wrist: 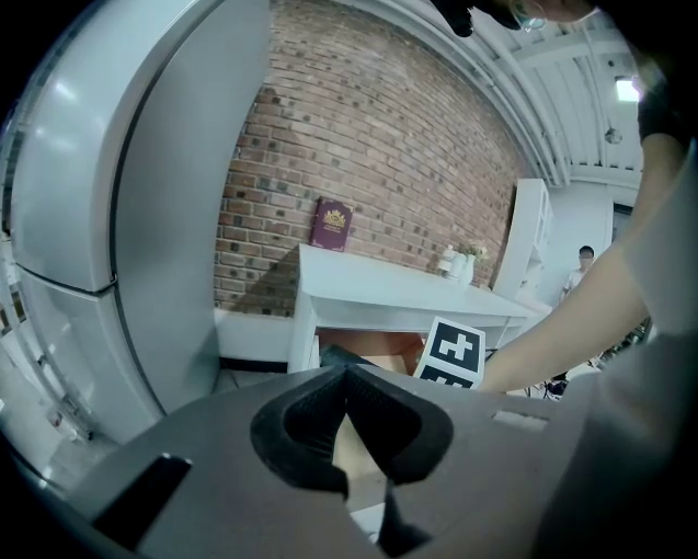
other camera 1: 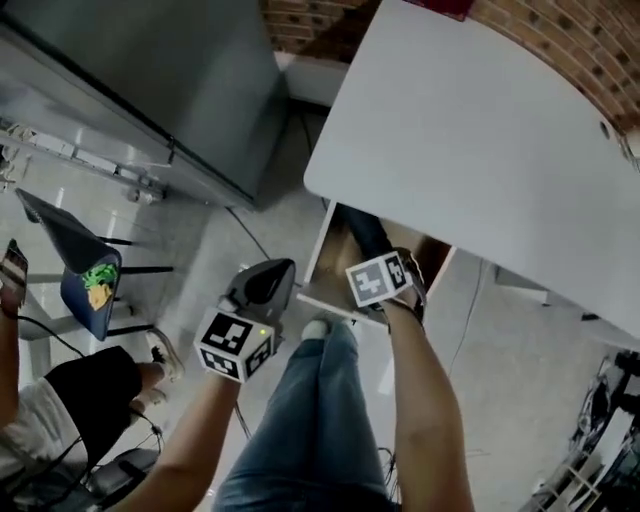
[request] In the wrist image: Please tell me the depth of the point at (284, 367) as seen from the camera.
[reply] Roughly 33.9 inches.
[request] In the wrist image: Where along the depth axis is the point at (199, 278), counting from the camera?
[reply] Its depth is about 18.4 inches.
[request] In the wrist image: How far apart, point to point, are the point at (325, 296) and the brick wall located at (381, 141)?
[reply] Somewhere around 35.4 inches.
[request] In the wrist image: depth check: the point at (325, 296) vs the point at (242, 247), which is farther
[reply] the point at (242, 247)
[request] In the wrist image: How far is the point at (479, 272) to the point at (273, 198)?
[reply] I'd say 65.0 inches.
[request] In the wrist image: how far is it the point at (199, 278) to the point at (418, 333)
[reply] Close to 28.7 inches.
